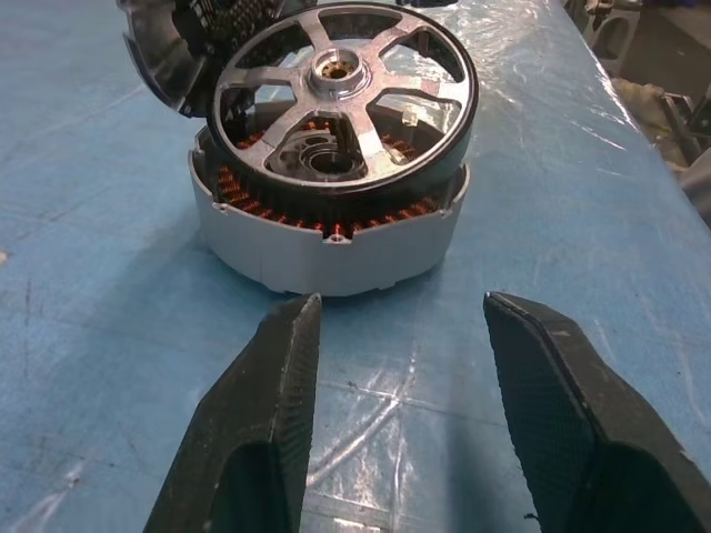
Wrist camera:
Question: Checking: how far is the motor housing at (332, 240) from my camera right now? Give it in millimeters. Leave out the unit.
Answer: 119

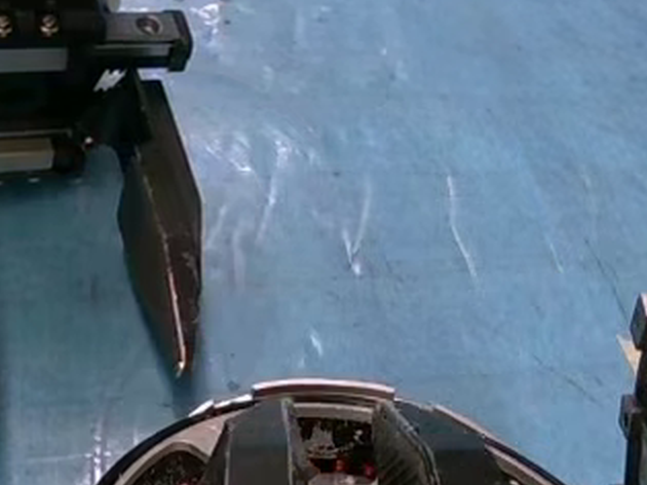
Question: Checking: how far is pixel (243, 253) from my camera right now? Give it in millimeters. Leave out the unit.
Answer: 220

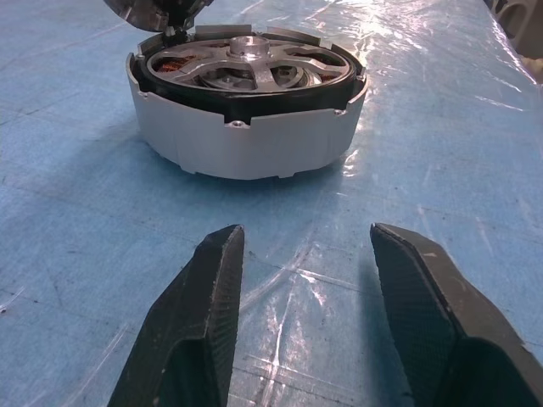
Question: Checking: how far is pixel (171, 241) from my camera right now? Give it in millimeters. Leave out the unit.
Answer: 107

